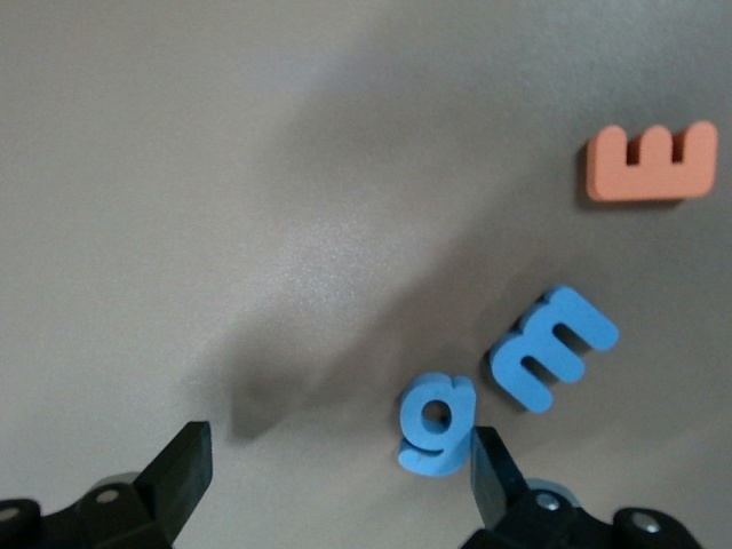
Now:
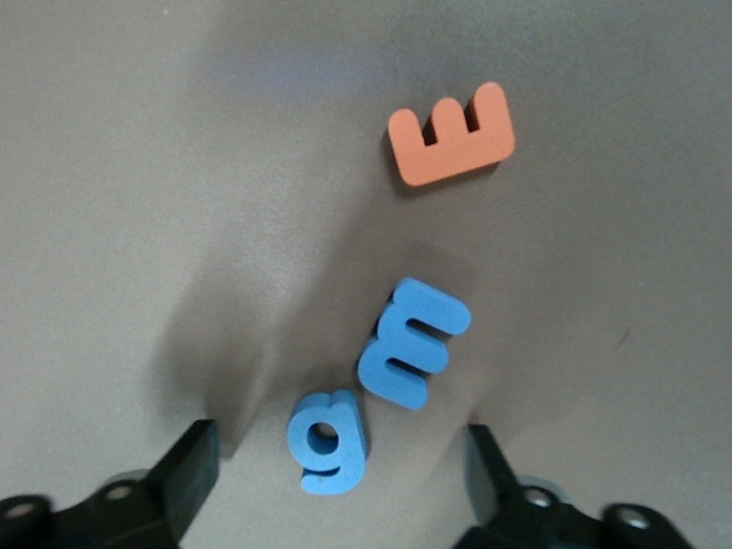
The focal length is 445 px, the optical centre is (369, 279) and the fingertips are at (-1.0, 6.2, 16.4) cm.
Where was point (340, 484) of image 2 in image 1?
[437, 467]
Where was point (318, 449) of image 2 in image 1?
[428, 426]
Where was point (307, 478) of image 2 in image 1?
[407, 453]
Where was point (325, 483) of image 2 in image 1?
[423, 462]
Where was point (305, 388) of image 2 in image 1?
[430, 364]
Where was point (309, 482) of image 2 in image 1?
[408, 457]
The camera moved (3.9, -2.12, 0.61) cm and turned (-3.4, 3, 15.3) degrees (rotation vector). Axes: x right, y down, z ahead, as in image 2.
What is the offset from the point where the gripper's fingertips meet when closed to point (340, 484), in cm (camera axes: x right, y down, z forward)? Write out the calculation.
Match in image 1: (437, 467)
Lens distortion: small
Without the rotation = (437, 467) rotated by (3.4, -3, -15.3) degrees = (455, 415)
Shift in x = 455 - 340 = 115 px
Pixels from centre = 455 - 369 = 86 px
Depth = (focal length * move right - pixels from centre * move ahead) / shift = (445 * 3.9 - 86 * 0.61) / 115 = (1735.5 - 52.46) / 115 = 1683.04 / 115 = 14.6 cm
Right of the camera = (x - centre x) * depth / focal length = (340 - 369) * 14.6 / 445 = -1.0 cm
Down from the camera = (y - centre y) * depth / focal length = (484 - 279) * 14.6 / 445 = 6.7 cm
From the fingertips = (right, down, depth) - fingertips = (-1.0, 6.7, 14.6) - (-1.0, 6.2, 16.4) = (0.0, 0.5, -1.8) cm
Would closing now pinch that exact spot? yes
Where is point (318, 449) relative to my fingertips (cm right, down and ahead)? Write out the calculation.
Match in image 1: (428, 426)
Lens distortion: small
Without the rotation = (428, 426) rotated by (3.4, -3, -15.3) degrees = (436, 379)
Shift in x = 436 - 318 = 118 px
Pixels from centre = 436 - 369 = 67 px
Depth = (focal length * move right - pixels from centre * move ahead) / shift = (445 * 3.9 - 67 * 0.61) / 118 = (1735.5 - 40.87) / 118 = 1694.63 / 118 = 14.4 cm
Right of the camera = (x - centre x) * depth / focal length = (318 - 369) * 14.4 / 445 = -1.7 cm
Down from the camera = (y - centre y) * depth / focal length = (449 - 279) * 14.4 / 445 = 5.5 cm
From the fingertips = (right, down, depth) - fingertips = (-1.7, 5.5, 14.4) - (-1.0, 6.2, 16.4) = (-0.7, -0.7, -2.0) cm
Would closing now pinch that exact spot? yes
